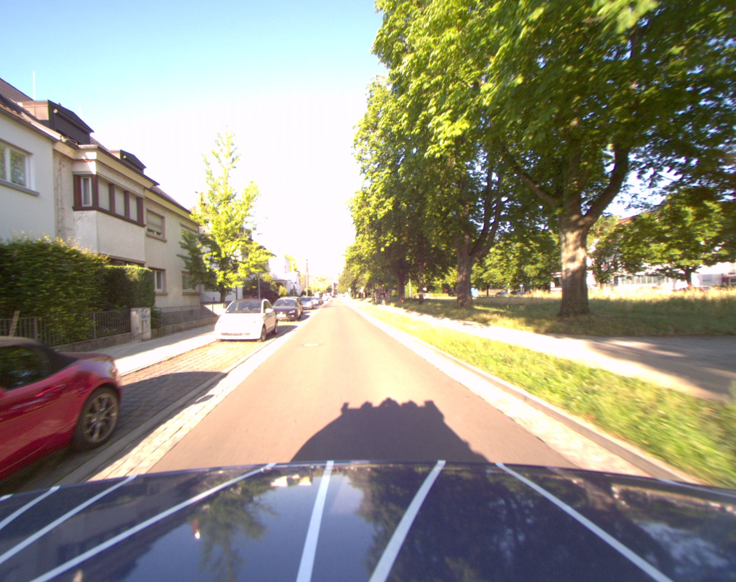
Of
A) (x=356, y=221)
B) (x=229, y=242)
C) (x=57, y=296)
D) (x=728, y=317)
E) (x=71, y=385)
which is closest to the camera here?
(x=71, y=385)

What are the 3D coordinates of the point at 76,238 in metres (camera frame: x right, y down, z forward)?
(-10.87, -1.96, 11.04)

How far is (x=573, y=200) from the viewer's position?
12223 millimetres

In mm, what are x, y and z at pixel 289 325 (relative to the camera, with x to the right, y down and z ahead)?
(-4517, 1968, 17989)

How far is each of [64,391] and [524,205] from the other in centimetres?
1687

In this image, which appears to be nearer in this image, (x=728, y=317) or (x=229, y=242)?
(x=728, y=317)

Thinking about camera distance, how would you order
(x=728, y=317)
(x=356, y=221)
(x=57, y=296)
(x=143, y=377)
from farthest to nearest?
(x=356, y=221) > (x=728, y=317) > (x=57, y=296) > (x=143, y=377)

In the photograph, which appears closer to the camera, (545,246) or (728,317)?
(728,317)

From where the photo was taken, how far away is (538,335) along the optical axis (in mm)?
11405

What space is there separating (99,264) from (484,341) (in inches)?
471

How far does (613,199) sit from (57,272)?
16.6m

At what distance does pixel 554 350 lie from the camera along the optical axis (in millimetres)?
8543

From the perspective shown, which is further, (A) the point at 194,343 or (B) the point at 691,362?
(A) the point at 194,343

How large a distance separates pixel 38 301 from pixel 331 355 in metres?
7.09

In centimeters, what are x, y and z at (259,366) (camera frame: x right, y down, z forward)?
(-265, 183, 765)

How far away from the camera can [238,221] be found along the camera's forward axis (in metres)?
20.3

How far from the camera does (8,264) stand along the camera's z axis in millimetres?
6814

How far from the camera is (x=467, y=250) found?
73.8 ft

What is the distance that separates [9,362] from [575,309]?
14144mm

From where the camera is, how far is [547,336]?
1100cm

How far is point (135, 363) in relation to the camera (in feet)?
25.1

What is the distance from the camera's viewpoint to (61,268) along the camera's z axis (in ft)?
24.4

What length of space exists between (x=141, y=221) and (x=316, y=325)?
10.1 m
